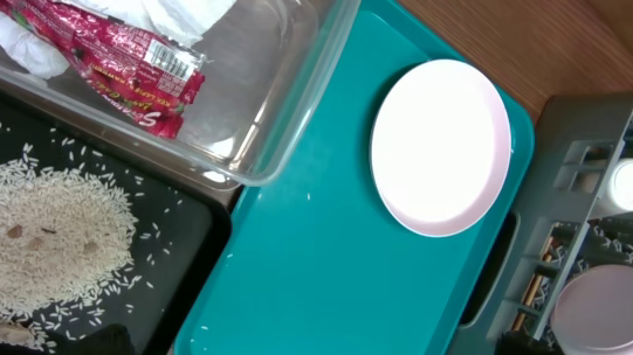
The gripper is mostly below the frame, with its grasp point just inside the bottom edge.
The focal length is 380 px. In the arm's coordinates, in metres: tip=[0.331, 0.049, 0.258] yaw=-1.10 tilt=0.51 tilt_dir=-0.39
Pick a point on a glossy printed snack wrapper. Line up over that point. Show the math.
Glossy printed snack wrapper: pixel (136, 69)
Where the gripper would land: (199, 212)
Offset right in the image: about -0.044 m
Offset up in the image: about 0.109 m
Image right, in the arm's axes = (cos(yaw), sin(yaw)) = (cos(-1.10), sin(-1.10)) = (0.454, -0.891)
Image up, in the arm's axes = (-sin(yaw), cos(yaw)) = (0.891, 0.454)
Move = offset right * image right + offset up * image up = -0.044 * (0.454, -0.891) + 0.109 * (0.891, 0.454) = (0.077, 0.089) m
New position = tip + move = (0.331, 0.049) + (0.077, 0.089) = (0.408, 0.138) m
Distance to move = sqrt(0.077^2 + 0.089^2) = 0.118 m
Lined up before moving (within 0.02 m)? 0.118 >= 0.02, so no
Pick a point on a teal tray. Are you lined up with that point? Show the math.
Teal tray: pixel (312, 339)
Where the gripper would land: (199, 212)
Offset right in the image: about 0.112 m
Offset up in the image: about -0.140 m
Image right, in the arm's axes = (cos(yaw), sin(yaw)) = (cos(-1.10), sin(-1.10)) = (0.454, -0.891)
Image up, in the arm's axes = (-sin(yaw), cos(yaw)) = (0.891, 0.454)
Move = offset right * image right + offset up * image up = 0.112 * (0.454, -0.891) + (-0.140) * (0.891, 0.454) = (-0.074, -0.163) m
New position = tip + move = (0.331, 0.049) + (-0.074, -0.163) = (0.257, -0.114) m
Distance to move = sqrt((-0.074)^2 + (-0.163)^2) = 0.179 m
Lined up (within 0.02 m)? 0.179 >= 0.02, so no
